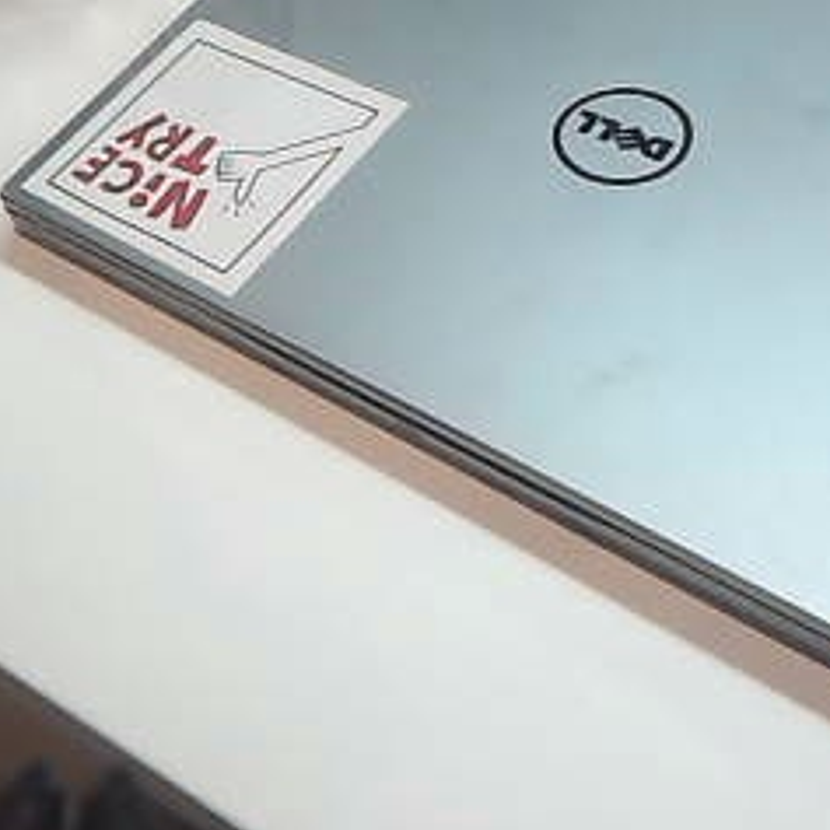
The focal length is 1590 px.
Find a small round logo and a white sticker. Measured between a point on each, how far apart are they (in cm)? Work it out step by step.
Small round logo: at (625, 134), depth ≈ 47.4 cm
White sticker: at (229, 141), depth ≈ 50.6 cm
Difference across the image ≈ 11.8 cm
Depth difference = 50.6 - 47.4 = 3.2 cm
Distance = √(difference across the image² + depth difference²) = √(11.8² + 3.2²) = 12.2 cm
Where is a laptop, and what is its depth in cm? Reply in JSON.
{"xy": [821, 257], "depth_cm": 43.1}
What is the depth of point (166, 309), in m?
0.486
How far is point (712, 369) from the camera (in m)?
0.414
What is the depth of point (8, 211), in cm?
51.9
